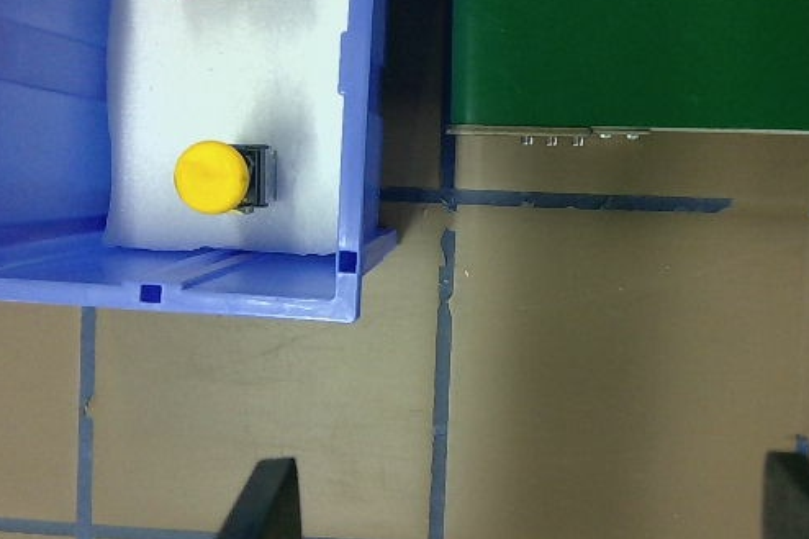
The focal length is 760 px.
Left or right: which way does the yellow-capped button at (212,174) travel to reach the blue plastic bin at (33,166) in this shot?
left
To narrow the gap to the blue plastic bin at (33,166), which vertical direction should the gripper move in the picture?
up
